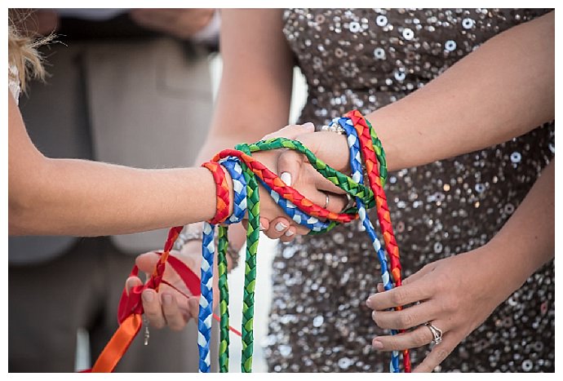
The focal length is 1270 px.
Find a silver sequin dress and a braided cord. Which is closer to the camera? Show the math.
Silver sequin dress: at (413, 197), depth ≈ 148.8 cm
Braided cord: at (380, 198), depth ≈ 126.9 cm
Depths: 126.9 < 148.8
Answer: braided cord
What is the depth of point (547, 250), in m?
1.41
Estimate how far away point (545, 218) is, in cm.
140.6
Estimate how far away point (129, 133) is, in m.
2.04
